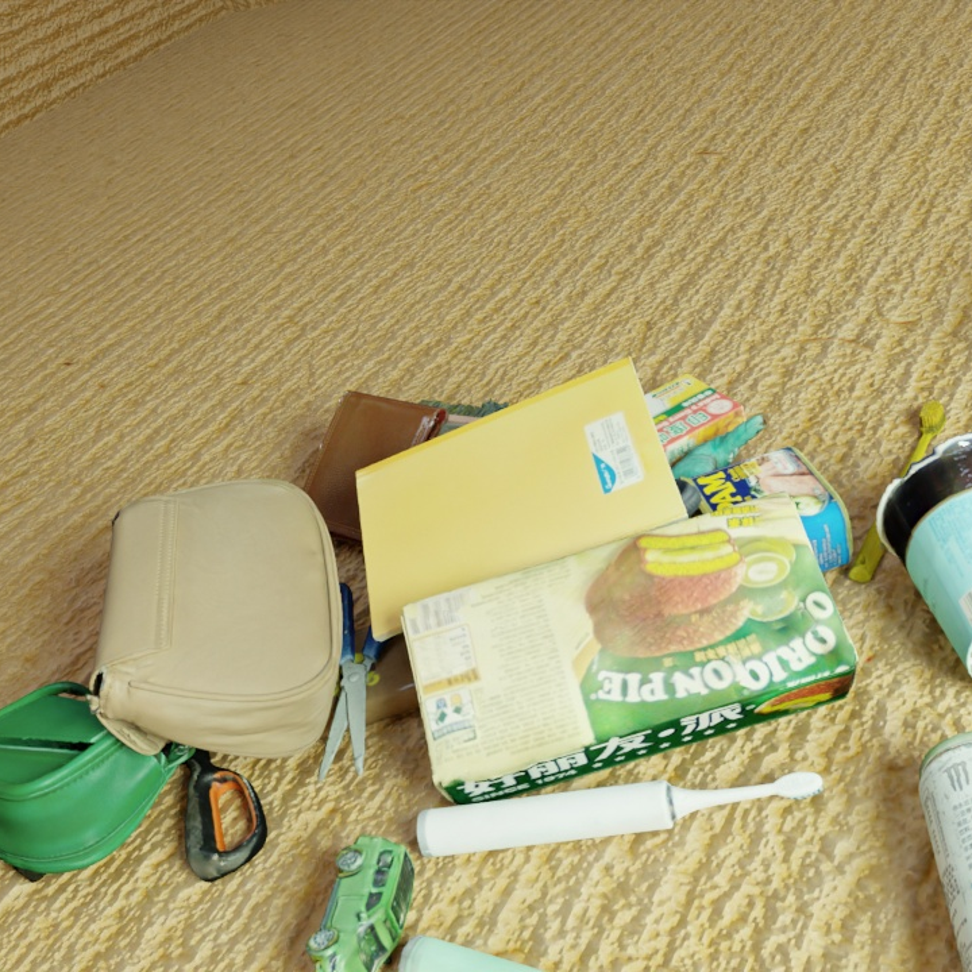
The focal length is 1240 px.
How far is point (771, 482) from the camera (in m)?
0.788
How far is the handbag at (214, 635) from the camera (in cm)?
78.0
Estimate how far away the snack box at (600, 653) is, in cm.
71.2
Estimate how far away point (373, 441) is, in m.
0.966
